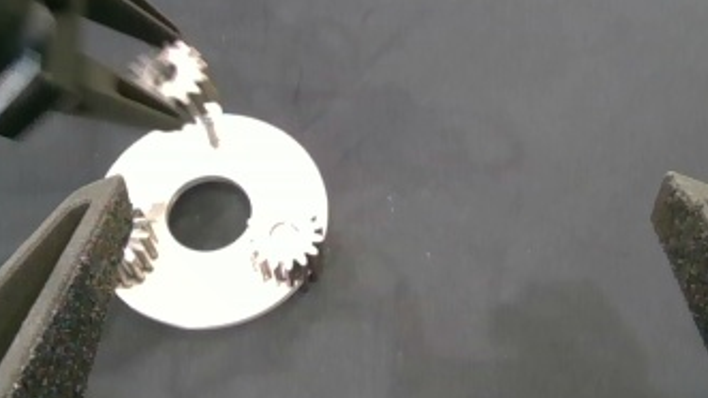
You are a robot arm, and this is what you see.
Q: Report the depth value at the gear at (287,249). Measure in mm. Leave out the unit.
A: 379
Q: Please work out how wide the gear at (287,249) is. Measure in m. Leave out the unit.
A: 0.038
